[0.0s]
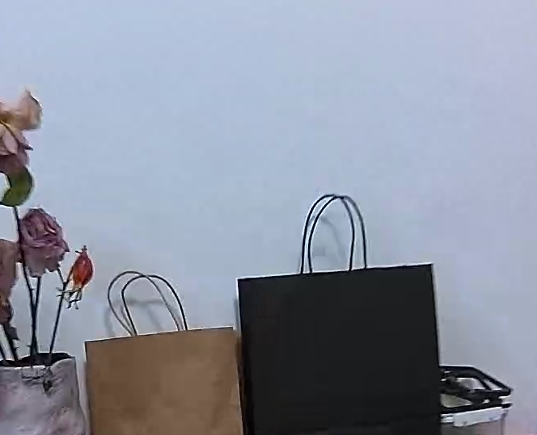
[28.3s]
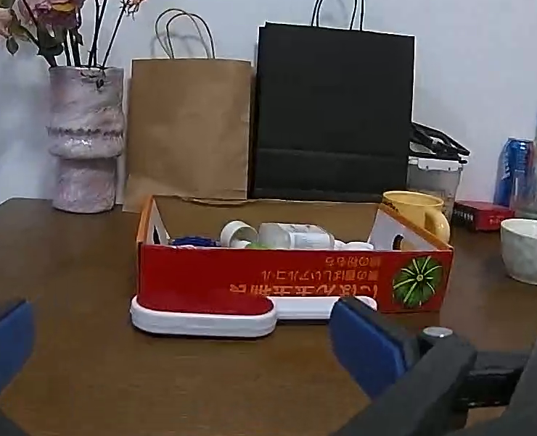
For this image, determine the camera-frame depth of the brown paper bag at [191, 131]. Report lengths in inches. about 34.7 inches
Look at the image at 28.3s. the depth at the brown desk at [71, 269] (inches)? about 23.8 inches
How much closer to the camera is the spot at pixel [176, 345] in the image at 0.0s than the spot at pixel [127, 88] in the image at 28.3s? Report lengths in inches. 5.3 inches
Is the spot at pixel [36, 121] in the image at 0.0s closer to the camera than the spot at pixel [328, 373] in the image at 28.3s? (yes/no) no
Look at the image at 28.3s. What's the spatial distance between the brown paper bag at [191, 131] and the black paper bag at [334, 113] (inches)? about 9.3 inches
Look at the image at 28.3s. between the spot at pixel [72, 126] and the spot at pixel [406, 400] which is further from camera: the spot at pixel [72, 126]
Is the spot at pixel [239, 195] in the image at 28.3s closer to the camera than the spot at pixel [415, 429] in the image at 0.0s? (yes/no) no
